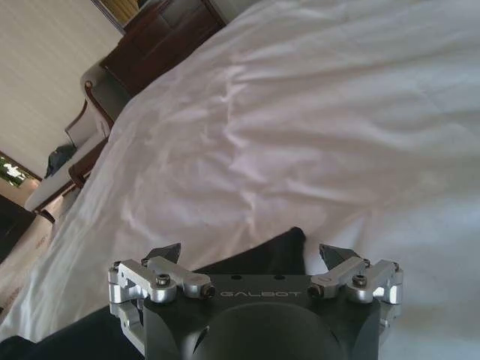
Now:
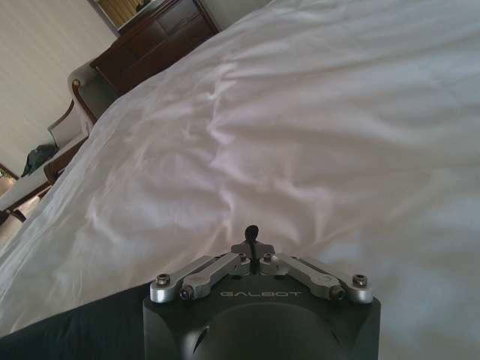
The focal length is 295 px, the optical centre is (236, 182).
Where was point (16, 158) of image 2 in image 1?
[38, 160]
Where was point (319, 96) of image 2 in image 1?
[323, 102]
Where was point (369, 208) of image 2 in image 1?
[366, 206]
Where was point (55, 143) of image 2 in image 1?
[72, 144]
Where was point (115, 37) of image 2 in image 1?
[121, 35]
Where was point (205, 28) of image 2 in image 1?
[209, 17]
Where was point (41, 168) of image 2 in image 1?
[64, 169]
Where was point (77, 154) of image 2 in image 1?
[100, 156]
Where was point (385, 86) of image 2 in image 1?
[380, 93]
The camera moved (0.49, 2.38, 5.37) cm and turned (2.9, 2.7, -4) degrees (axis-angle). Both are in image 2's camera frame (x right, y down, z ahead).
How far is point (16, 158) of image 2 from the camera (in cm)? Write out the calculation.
Match in image 1: (38, 160)
Lens distortion: small
Without the rotation = (38, 160) rotated by (-2.9, -2.7, 4) degrees = (20, 160)
Parallax in x = 20 - 16 = 4 px, too small to triangulate
Estimated depth ≈ 373.1 cm
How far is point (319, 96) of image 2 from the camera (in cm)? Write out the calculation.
Match in image 1: (323, 102)
Lens distortion: small
Without the rotation = (323, 102) rotated by (-2.9, -2.7, 4) degrees = (312, 124)
Parallax in y = 124 - 96 = 28 px
Pixels from centre = 124 - 182 = -58 px
Depth = (focal length * move down - pixels from centre * move ahead) / parallax = (295 * 2.38 - (-58) * 5.37) / 28 = (702.1 - (-311.46)) / 28 = 1013.56 / 28 = 36.2 cm
